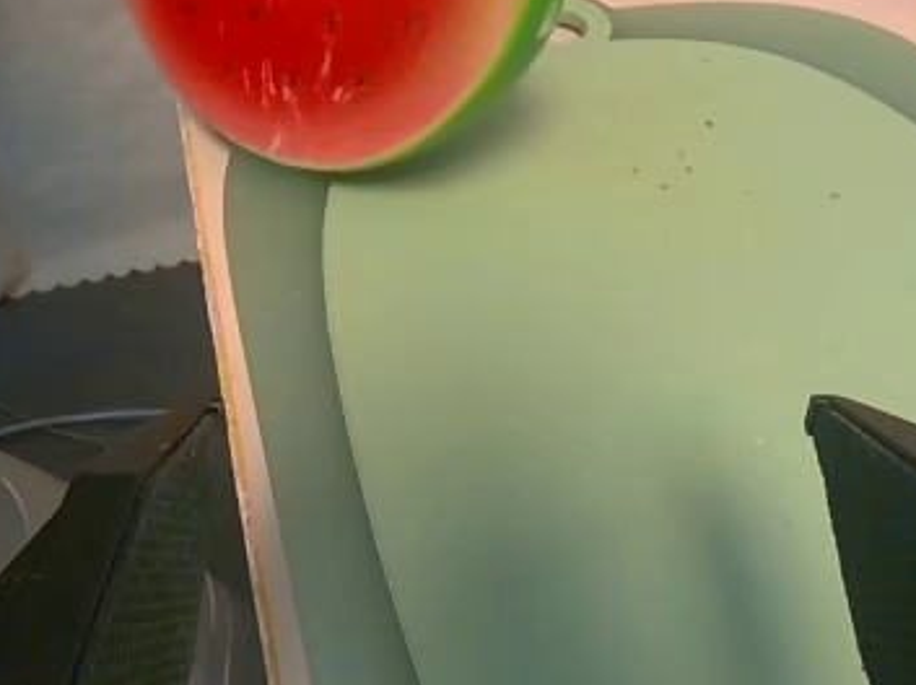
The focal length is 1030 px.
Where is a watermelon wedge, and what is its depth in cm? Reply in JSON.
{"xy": [333, 29], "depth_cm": 24.4}
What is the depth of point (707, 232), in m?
0.262
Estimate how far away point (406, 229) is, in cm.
26.1
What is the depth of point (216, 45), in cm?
25.2
